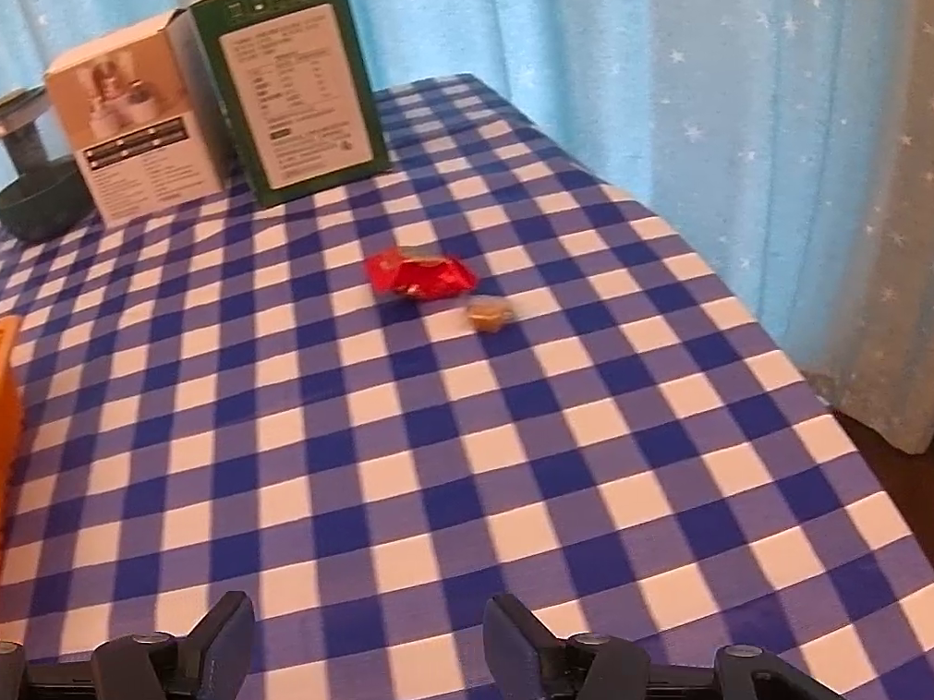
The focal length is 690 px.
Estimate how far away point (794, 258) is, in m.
0.93
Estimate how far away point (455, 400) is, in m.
0.38
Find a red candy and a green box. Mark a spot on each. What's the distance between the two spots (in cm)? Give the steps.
Red candy: at (408, 271), depth: about 43.1 cm
Green box: at (280, 42), depth: about 49.3 cm
Offset in the image plane: about 23.8 cm
Depth offset = 49.3 - 43.1 = 6.2 cm
Total distance = sqrt(offset in the image plane^2 + depth offset^2) = sqrt(23.8^2 + 6.2^2) = 24.6 cm
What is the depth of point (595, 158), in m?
0.87
